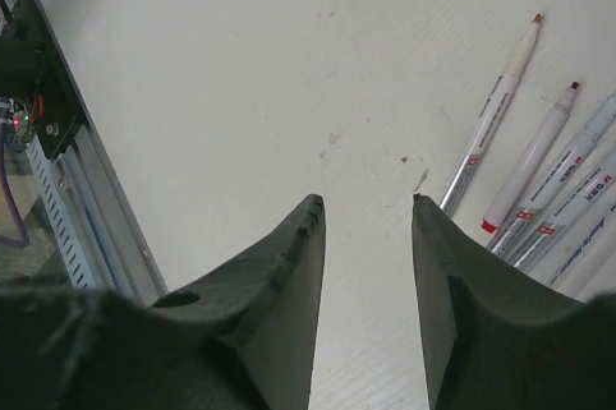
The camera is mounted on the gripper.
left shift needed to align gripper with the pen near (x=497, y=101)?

no

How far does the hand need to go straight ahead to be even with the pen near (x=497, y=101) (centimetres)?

10.1 centimetres

